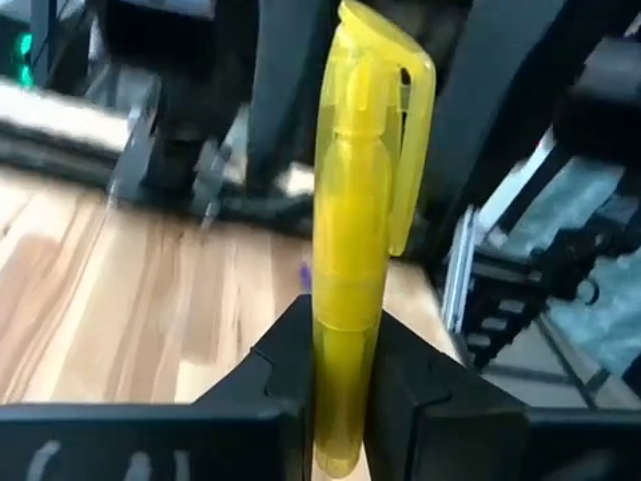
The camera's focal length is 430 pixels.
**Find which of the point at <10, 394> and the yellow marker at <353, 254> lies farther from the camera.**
The point at <10, 394>

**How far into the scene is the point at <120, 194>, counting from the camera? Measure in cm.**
48.1 centimetres

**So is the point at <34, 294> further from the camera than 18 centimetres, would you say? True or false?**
True

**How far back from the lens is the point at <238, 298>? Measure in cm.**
45.4 centimetres

